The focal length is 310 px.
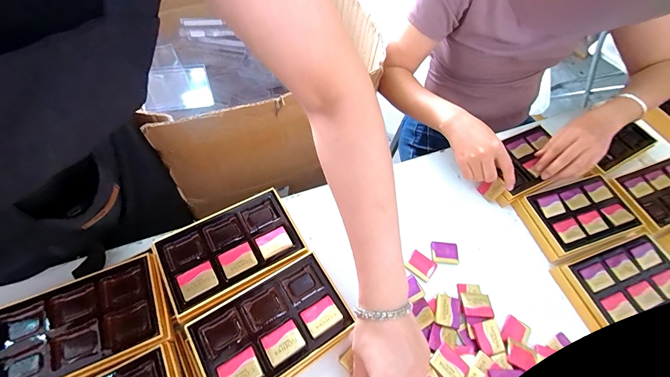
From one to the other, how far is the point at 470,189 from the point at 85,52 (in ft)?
1.753

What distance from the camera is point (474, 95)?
699mm

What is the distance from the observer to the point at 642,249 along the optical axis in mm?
470

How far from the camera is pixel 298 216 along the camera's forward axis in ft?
1.621

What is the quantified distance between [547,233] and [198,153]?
0.565 metres

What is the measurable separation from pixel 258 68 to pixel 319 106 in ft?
2.526

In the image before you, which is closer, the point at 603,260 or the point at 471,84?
the point at 603,260

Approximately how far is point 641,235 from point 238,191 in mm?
683

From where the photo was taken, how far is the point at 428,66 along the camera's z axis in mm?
743

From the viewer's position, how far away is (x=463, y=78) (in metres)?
0.671

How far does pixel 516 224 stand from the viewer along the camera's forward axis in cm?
50.6

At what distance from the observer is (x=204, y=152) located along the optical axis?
0.515m

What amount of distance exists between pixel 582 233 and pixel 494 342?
8.94 inches

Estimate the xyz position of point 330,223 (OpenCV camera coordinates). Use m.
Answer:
(-0.007, 0.056, 0.494)

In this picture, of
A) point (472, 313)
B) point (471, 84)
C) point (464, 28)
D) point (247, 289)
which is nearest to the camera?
point (247, 289)

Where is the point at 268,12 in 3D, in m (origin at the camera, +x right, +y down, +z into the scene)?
(-0.043, -0.114, 0.200)

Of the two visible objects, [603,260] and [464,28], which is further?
[464,28]

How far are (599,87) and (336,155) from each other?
1.756 m

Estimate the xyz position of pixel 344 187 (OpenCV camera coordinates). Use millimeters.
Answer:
(9, -1, 298)

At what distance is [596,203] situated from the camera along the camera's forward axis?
0.503 meters

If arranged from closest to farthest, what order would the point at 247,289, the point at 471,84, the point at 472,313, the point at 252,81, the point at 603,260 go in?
the point at 247,289
the point at 472,313
the point at 603,260
the point at 471,84
the point at 252,81

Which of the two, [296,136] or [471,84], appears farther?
[471,84]

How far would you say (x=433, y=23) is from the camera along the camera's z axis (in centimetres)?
54.7
